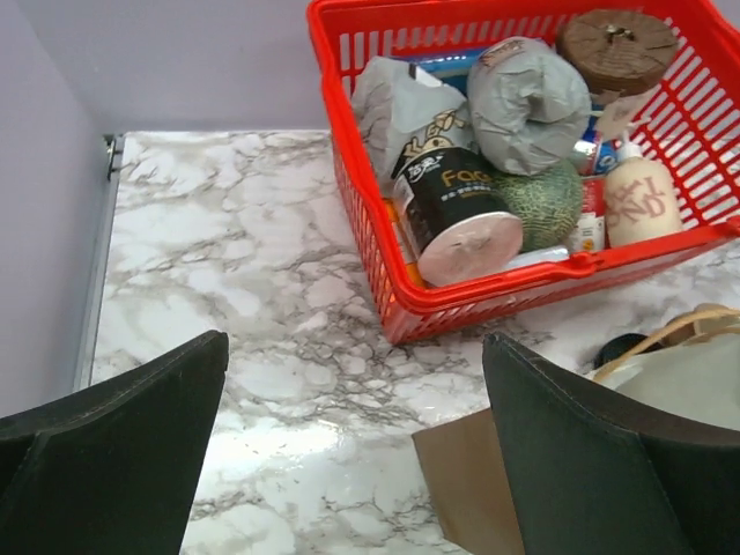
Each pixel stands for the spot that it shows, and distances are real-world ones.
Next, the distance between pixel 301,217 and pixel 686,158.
0.481 metres
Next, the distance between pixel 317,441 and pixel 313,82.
0.448 metres
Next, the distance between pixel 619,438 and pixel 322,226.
0.553 metres
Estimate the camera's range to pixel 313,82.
0.593 metres
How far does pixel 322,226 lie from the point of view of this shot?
0.602 metres
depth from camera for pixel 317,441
0.497 metres
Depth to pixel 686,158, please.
0.540 metres
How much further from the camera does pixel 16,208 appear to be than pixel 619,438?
0.372 metres
